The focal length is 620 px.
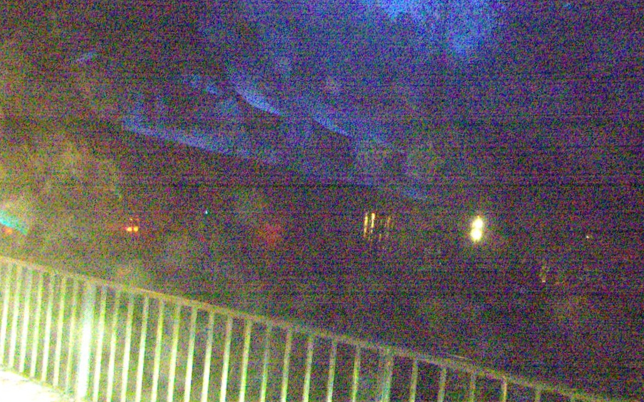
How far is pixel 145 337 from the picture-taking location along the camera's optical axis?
12.9 meters

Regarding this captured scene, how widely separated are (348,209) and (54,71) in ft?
24.2

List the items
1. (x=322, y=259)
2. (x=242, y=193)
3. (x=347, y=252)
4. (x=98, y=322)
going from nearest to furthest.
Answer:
(x=98, y=322) → (x=242, y=193) → (x=322, y=259) → (x=347, y=252)

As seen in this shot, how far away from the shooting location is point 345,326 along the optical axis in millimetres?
15609

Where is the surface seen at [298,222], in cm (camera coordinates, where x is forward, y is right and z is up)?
(1346, -50, -45)

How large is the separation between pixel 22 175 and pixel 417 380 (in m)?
15.6

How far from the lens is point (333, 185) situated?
55.0ft

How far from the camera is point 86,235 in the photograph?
551 inches

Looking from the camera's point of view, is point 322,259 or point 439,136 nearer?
point 322,259

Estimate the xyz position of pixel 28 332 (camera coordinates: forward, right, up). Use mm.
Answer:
(12983, -6088, -2641)

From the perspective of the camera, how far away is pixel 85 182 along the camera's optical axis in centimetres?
2176

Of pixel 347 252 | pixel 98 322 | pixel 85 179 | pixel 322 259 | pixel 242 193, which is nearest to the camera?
pixel 98 322

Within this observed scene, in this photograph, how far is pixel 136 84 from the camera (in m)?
12.0

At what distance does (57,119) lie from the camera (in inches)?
395

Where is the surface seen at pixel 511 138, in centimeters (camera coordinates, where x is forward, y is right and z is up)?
(2542, 782, 246)

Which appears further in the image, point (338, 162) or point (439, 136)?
point (439, 136)

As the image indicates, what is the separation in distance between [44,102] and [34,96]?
5.33 ft

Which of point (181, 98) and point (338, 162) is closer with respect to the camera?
point (181, 98)

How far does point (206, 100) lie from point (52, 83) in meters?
11.4

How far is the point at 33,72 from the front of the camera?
467 inches

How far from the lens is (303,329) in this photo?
1226cm

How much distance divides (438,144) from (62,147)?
1570cm

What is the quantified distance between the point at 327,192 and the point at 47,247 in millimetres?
6688
